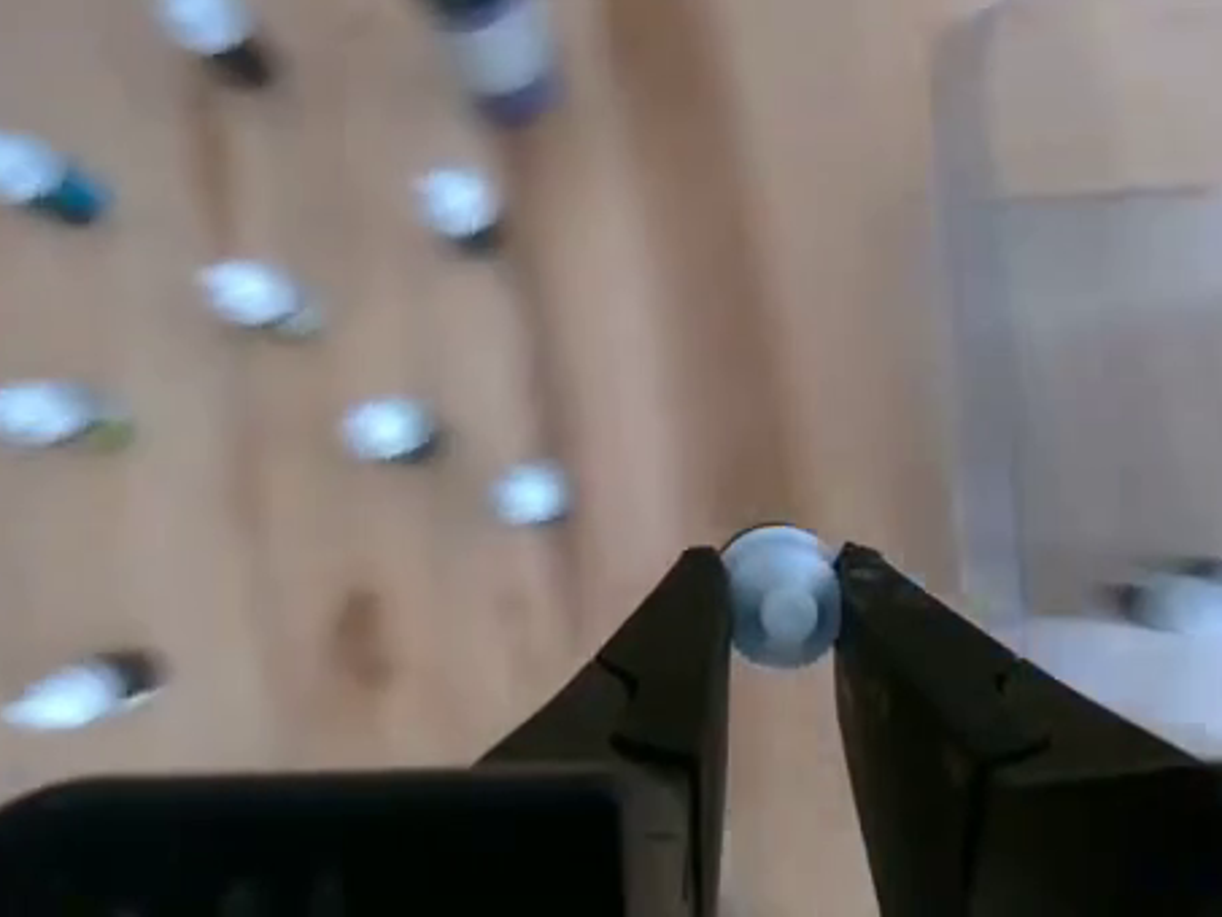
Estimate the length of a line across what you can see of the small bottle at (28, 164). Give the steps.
True size ≈ 2.2 cm
Edge pixels: (15, 207), (37, 140)
Size in pixels = √((37 - 15)² + (207 - 140)²) = 71 px
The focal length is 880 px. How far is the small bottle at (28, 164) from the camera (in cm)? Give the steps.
Distance = focal length × true size / size in pixels = 880 × 2.2 / 71 = 27.3 cm
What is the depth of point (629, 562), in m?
0.287
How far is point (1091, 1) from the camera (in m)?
0.312
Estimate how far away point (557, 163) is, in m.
0.300
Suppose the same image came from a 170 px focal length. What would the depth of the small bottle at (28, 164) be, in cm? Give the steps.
Distance = focal length × true size / size in pixels = 170 × 2.2 / 71 = 5.3 cm
